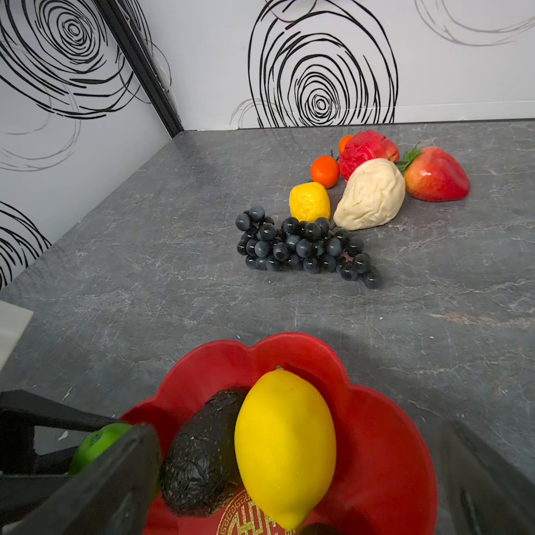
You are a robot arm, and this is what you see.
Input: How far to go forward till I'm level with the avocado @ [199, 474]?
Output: 5.5 centimetres
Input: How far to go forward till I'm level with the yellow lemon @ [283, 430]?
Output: 6.3 centimetres
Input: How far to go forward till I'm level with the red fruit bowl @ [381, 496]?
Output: 4.7 centimetres
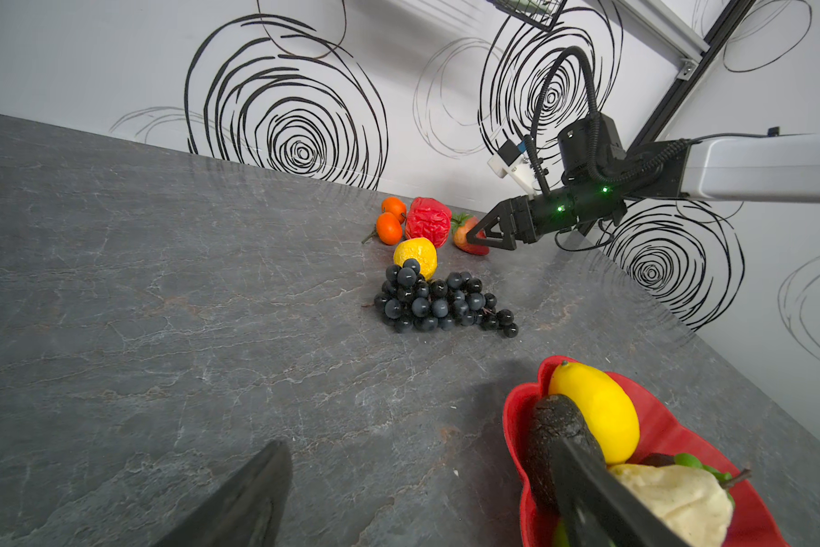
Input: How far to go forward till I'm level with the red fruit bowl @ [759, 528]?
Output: 7.3 centimetres
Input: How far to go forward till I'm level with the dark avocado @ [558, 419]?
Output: 9.6 centimetres
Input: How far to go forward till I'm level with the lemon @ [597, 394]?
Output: 12.4 centimetres
